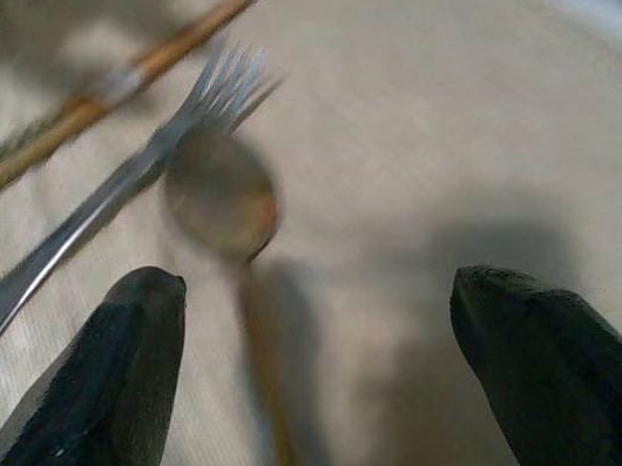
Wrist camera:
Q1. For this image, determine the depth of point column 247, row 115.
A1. It's about 20.8 centimeters away.

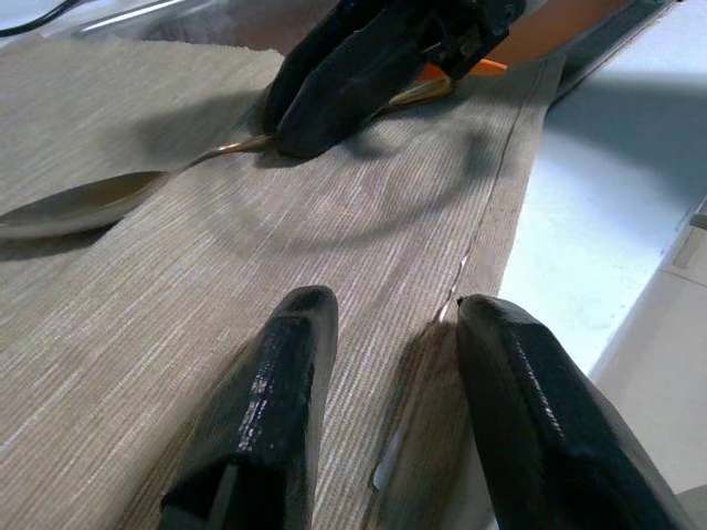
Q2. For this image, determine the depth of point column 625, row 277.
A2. It's about 13.4 centimeters away.

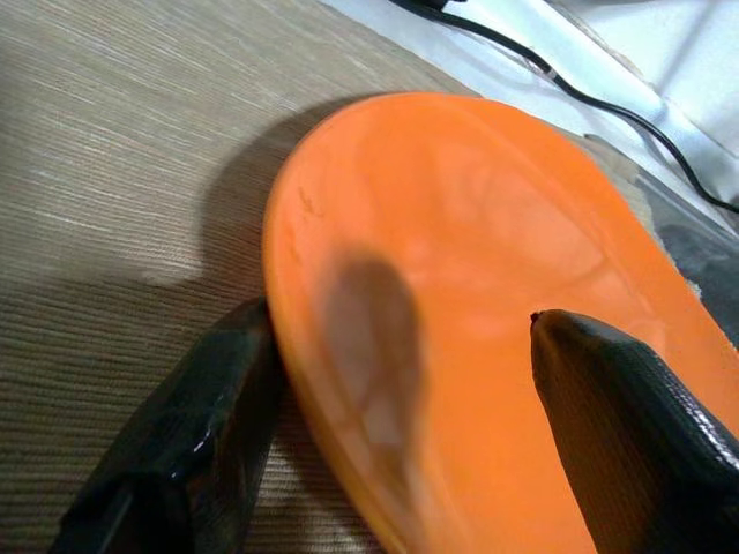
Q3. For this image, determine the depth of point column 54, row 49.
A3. It's about 11.3 centimeters away.

